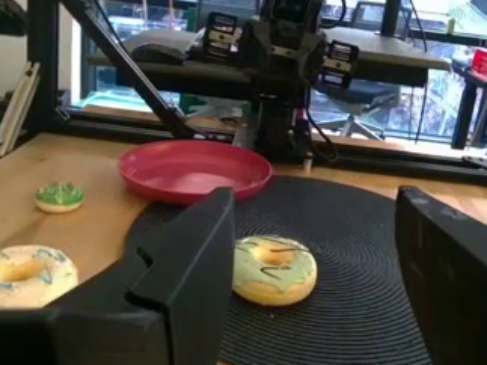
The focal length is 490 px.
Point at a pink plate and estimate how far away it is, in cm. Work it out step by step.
Position in the image: (172, 171)
Edge pixels: (121, 171), (272, 171)
Size in the image = 272 − 121 = 151 px
Physical size ≈ 19.1 cm
Depth = focal length × physical size ÷ size in the image = 490 × 19.1 ÷ 151 = 62.0 cm
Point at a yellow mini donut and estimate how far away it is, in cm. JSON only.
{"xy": [273, 278], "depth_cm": 41.4}
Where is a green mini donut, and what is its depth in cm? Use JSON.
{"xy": [59, 198], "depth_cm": 52.9}
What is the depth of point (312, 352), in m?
0.374
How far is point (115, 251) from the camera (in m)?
0.472
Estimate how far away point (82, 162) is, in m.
0.657
